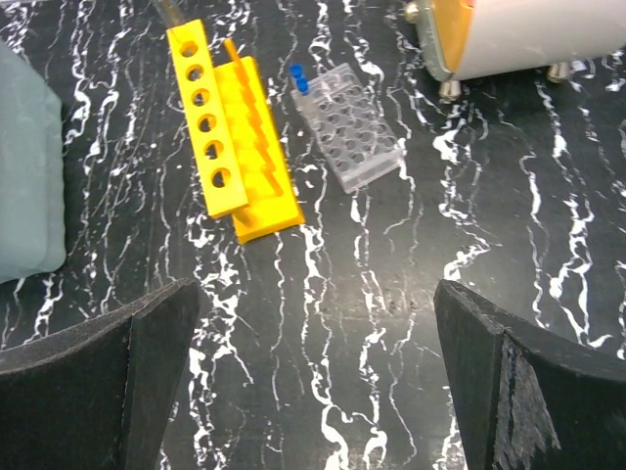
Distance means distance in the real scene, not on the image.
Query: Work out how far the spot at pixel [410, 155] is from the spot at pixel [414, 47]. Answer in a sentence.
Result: The vector from the spot at pixel [410, 155] to the spot at pixel [414, 47] has a length of 14.9cm.
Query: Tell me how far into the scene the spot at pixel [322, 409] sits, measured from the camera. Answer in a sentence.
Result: The z-distance from the camera to the spot at pixel [322, 409] is 43.0cm.
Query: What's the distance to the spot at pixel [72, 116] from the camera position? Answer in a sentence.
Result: The distance between the camera and the spot at pixel [72, 116] comes out to 58.1cm.
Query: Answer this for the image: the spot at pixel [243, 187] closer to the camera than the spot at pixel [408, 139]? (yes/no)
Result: Yes.
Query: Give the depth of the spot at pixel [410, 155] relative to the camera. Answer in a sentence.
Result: Along the camera's viewing axis, the spot at pixel [410, 155] is 48.8cm out.
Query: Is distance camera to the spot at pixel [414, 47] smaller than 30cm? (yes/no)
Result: No.
